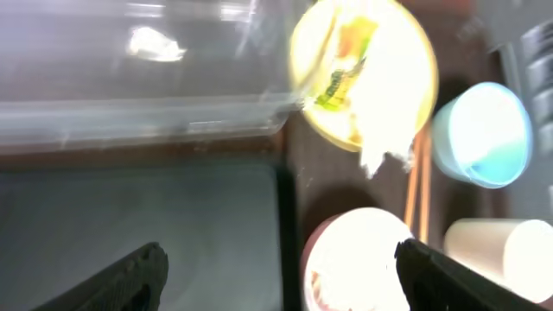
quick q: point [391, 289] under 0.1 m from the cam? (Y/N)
N
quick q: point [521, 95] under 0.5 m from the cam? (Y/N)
Y
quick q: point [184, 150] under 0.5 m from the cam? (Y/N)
Y
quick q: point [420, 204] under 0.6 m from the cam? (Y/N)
Y
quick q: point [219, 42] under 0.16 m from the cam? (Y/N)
N
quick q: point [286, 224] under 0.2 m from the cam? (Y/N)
N
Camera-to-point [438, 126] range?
0.336 m
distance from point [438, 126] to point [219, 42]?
0.270 m
